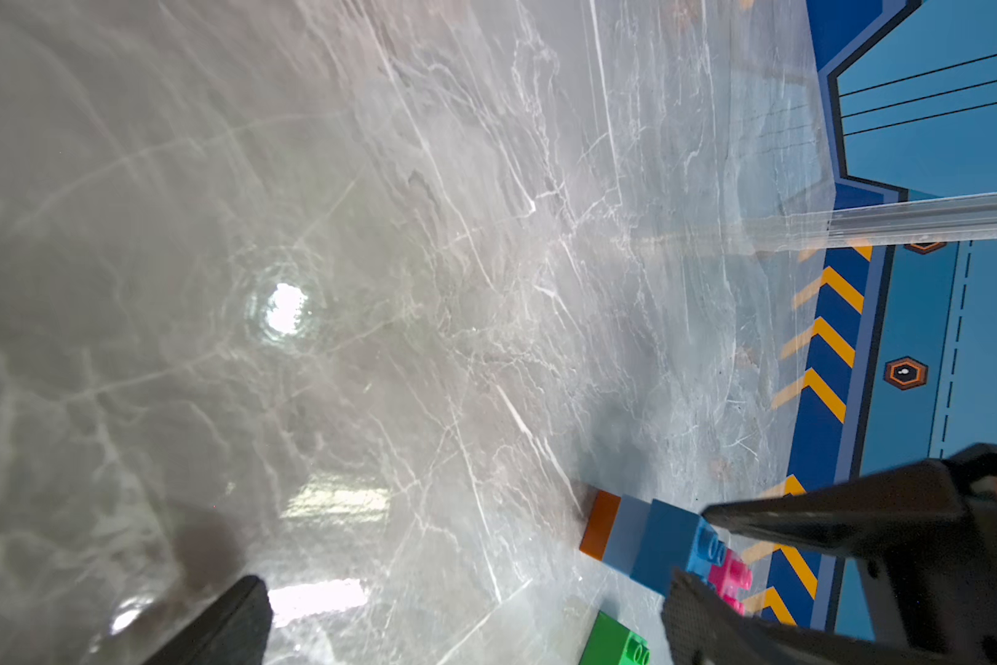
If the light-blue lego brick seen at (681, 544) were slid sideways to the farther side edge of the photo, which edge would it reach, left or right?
left

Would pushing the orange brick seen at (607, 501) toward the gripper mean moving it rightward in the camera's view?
no

